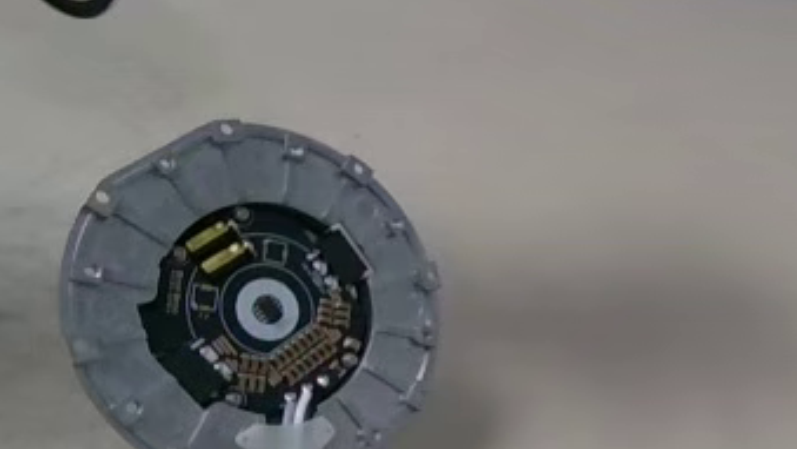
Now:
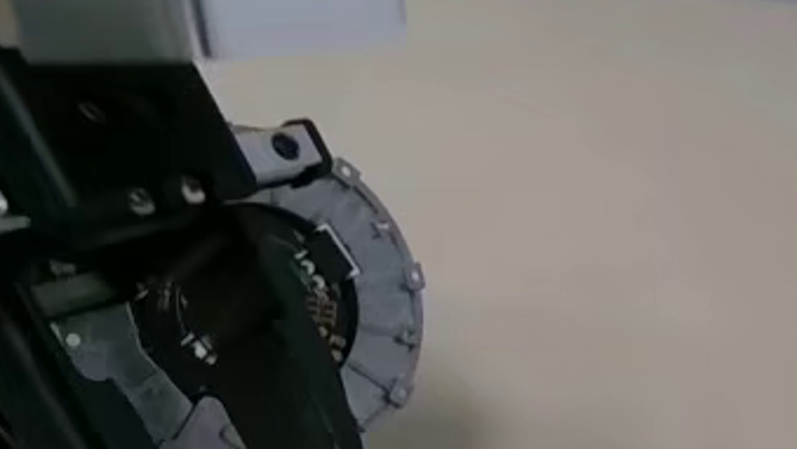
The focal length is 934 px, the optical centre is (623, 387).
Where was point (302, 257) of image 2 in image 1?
[314, 258]
